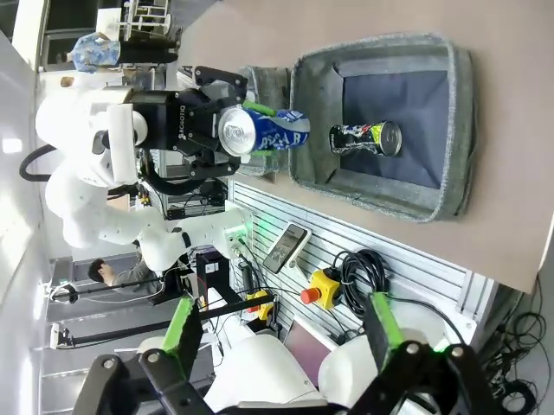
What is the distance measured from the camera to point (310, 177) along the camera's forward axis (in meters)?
0.542

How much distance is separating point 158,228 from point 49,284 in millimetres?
5235

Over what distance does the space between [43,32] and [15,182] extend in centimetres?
304.5

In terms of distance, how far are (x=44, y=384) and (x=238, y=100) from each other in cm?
408.8

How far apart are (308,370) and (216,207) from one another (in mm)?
2178

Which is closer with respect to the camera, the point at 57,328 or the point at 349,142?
the point at 349,142

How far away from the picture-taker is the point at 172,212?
256.3cm

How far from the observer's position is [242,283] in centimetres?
119.9

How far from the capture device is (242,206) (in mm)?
1188

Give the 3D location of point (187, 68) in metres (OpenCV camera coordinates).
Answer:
(-0.929, -1.500, 2.912)

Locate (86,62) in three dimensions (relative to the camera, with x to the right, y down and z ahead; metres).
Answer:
(-2.509, -1.982, 3.228)

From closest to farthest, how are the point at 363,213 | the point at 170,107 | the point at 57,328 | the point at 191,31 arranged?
the point at 170,107 → the point at 363,213 → the point at 57,328 → the point at 191,31

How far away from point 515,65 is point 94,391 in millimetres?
449

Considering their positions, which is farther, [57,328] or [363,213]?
[57,328]

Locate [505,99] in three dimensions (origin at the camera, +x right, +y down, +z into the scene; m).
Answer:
(0.272, -0.136, 0.285)

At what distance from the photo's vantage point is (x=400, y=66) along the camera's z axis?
15.54 inches

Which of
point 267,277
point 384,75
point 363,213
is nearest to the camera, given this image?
point 384,75

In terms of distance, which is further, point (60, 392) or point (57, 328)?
point (60, 392)

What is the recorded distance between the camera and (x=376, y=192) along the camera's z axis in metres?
0.472

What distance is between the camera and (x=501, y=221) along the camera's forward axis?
1.034ft

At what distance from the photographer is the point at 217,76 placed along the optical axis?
0.326m

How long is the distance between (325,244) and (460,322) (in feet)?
1.358

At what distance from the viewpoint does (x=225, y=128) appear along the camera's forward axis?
1.133 ft
